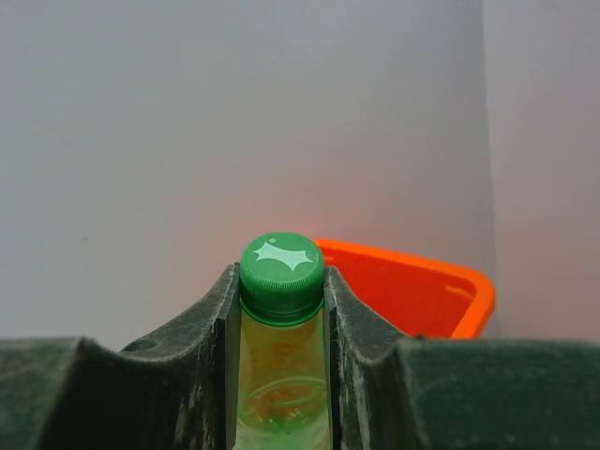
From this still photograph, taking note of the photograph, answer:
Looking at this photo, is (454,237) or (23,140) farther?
(454,237)

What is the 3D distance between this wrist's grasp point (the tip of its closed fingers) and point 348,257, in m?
0.394

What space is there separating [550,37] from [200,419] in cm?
58.3

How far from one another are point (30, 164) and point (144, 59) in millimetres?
201

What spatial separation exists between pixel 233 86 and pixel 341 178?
20.5cm

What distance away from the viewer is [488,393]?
3.1 centimetres

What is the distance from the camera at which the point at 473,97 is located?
57.9 centimetres

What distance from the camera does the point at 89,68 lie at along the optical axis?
44.6 centimetres

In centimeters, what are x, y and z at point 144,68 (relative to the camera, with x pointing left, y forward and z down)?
(20.0, 46.1, -20.1)

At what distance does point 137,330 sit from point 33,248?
19.1cm

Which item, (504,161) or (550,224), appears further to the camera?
(504,161)

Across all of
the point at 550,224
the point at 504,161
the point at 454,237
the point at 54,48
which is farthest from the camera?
the point at 454,237

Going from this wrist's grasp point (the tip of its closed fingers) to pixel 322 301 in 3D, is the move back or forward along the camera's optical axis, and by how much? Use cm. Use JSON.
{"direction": "back", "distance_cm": 1.8}

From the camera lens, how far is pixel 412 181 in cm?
59.2

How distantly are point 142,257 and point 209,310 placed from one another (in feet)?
1.629

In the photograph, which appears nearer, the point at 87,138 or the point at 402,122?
the point at 87,138

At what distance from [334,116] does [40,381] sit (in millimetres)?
539

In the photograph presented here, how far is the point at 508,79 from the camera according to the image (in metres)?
0.546

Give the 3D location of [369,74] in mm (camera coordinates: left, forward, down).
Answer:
(-98, 534, -224)

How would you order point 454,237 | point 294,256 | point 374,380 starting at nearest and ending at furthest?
point 374,380, point 294,256, point 454,237

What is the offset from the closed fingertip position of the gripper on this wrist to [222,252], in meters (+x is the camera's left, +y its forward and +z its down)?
(0.118, 0.420, 0.019)

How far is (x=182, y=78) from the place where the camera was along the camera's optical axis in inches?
18.73

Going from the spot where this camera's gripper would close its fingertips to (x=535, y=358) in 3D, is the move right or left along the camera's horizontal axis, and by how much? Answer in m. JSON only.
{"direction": "right", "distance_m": 0.027}

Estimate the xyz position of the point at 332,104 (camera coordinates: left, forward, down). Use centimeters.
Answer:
(-4.3, 53.2, -17.9)

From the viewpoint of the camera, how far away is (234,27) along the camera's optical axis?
0.473 meters

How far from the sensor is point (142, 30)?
450 millimetres

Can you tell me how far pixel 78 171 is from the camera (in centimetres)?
48.5
